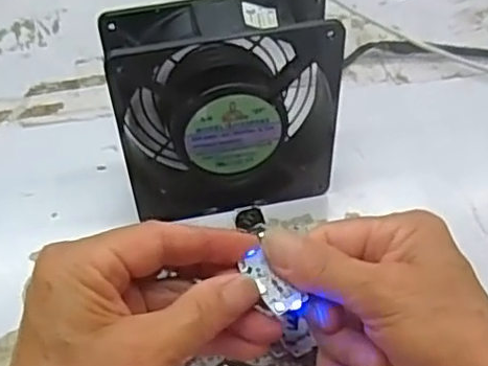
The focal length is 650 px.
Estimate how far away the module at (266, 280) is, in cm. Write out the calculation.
Edge pixels: (242, 256), (299, 314)
Physical size ~ 3.3 cm
Size in the image = sqrt((299 - 242)**2 + (314 - 256)**2) = 81 px
Distance from the camera = focal length * physical size / size in the image = 650 * 3.3 / 81 = 26.5 cm
